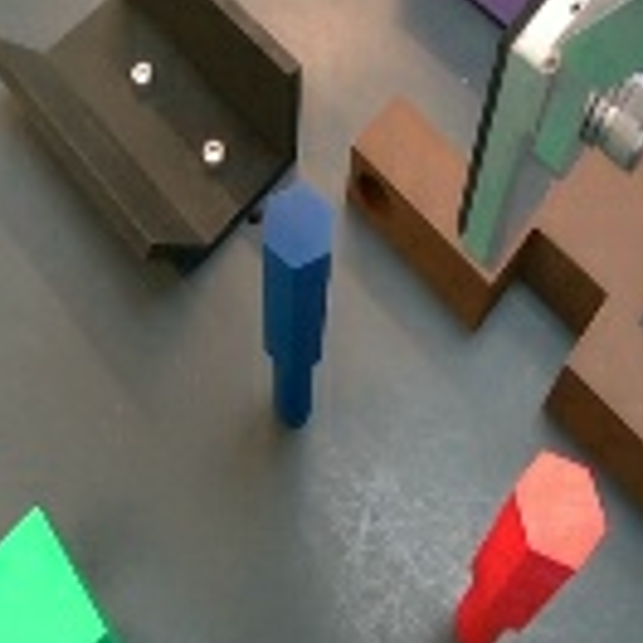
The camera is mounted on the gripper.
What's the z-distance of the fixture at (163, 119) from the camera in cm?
34.6 cm
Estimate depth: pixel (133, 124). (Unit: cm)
34.4 cm
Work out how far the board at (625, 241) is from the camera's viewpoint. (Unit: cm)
30.7 cm
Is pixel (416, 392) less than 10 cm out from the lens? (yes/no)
no
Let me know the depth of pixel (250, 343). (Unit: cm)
31.8 cm
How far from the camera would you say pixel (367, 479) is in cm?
30.0 cm
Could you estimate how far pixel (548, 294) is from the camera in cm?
32.8 cm
